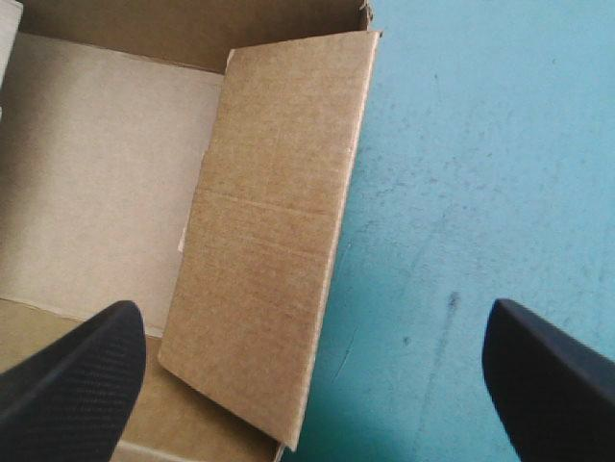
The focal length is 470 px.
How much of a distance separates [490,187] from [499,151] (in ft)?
0.08

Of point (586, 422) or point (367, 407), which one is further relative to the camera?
point (367, 407)

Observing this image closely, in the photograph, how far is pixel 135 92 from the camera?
12.59 inches

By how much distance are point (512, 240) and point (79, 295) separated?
0.28 metres

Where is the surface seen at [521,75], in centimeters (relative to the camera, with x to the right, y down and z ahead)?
(14.1, -8.7, 31.4)

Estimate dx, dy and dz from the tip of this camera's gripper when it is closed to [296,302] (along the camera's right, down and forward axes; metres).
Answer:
(-0.005, 0.004, 0.058)

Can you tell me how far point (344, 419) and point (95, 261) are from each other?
0.18 meters

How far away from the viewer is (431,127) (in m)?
0.31

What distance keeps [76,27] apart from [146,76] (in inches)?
1.95

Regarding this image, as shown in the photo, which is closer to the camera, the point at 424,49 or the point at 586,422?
the point at 586,422

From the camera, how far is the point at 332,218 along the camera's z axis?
7.00 inches

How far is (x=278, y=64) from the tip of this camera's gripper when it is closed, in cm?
13.8

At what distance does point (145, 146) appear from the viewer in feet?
1.03

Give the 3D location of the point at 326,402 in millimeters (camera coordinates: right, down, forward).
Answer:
(12, 119, 293)

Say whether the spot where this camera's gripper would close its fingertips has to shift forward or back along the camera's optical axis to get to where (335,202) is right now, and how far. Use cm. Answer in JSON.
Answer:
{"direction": "forward", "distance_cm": 5.6}

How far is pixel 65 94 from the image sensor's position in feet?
1.06

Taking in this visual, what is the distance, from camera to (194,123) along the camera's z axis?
1.034 ft

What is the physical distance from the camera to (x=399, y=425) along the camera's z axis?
0.946ft

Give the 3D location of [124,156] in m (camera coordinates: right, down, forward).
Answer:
(-0.120, -0.034, 0.315)

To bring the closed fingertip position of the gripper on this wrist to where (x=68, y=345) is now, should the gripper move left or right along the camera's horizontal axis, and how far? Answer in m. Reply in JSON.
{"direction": "left", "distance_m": 0.049}

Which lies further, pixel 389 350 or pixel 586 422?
pixel 389 350

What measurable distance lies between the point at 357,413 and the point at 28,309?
8.48 inches

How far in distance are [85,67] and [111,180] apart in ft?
0.26

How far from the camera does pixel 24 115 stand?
32.2 centimetres

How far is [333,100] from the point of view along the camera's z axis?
0.625ft
